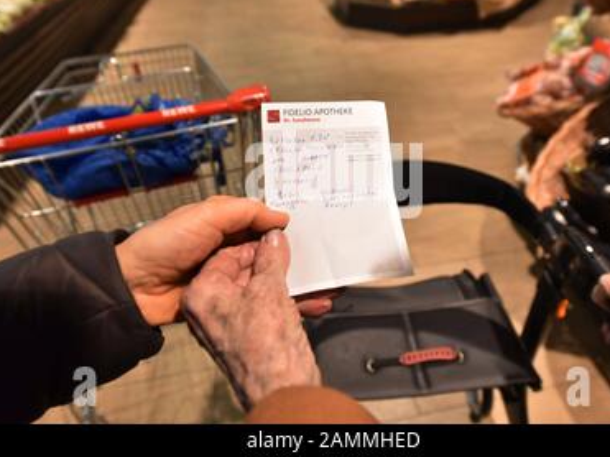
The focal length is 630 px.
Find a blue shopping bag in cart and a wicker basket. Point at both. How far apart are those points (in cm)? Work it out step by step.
Blue shopping bag in cart: at (117, 160), depth ≈ 110.5 cm
Wicker basket: at (584, 138), depth ≈ 170.4 cm
Difference in the image plane ≈ 106.3 cm
Depth difference = 170.4 - 110.5 = 59.9 cm
Total distance = sqrt(difference in the image plane^2 + depth difference^2) = sqrt(106.3^2 + 59.9^2) = 122.0 cm
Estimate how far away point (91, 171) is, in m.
1.102
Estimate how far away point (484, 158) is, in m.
2.227
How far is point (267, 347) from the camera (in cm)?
69.0
